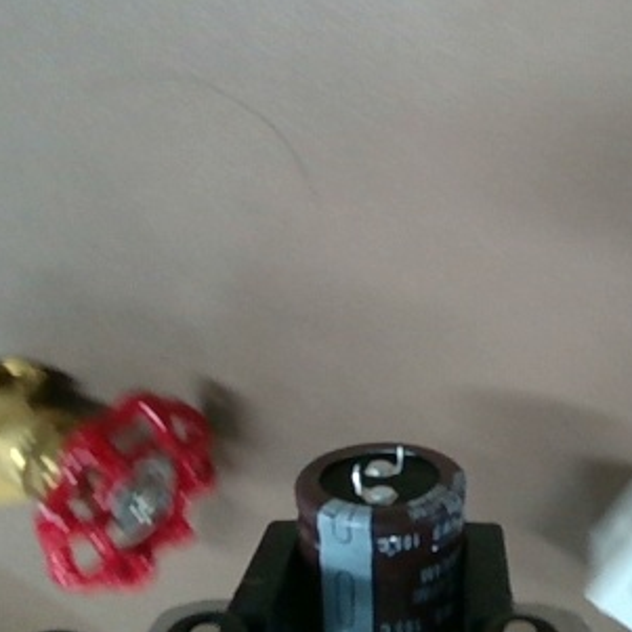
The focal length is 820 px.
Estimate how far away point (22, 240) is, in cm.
21.9
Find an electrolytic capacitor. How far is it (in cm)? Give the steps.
Position in the image: (378, 586)
Endpoints: (319, 596), (462, 595)
Apparent size = √((462 − 319)² + (596 − 595)²) = 143 px
Real size ≈ 2.4 cm
Depth = focal length × real size / apparent size = 820 × 2.4 / 143 = 13.8 cm
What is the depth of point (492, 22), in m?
0.18
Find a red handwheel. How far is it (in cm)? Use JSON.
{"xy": [80, 462], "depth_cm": 18.4}
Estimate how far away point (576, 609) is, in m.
0.22
